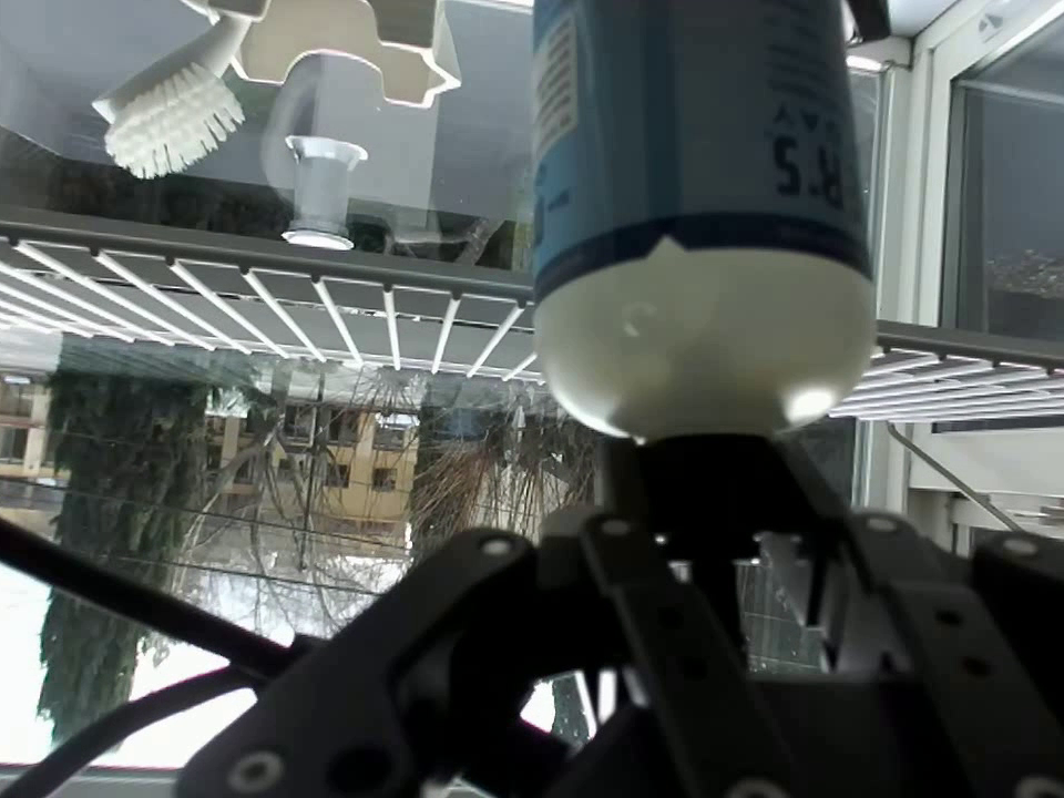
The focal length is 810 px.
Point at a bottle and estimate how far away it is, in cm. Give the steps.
Position in the image: (706, 325)
Opposite edges: (533, 220), (863, 220)
Size in the image = 863 − 533 = 330 px
Real size ≈ 6.1 cm
Depth = focal length × real size ÷ size in the image = 810 × 6.1 ÷ 330 = 15.0 cm
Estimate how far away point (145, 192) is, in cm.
62.2
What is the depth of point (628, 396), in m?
0.15
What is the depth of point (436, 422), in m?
0.64
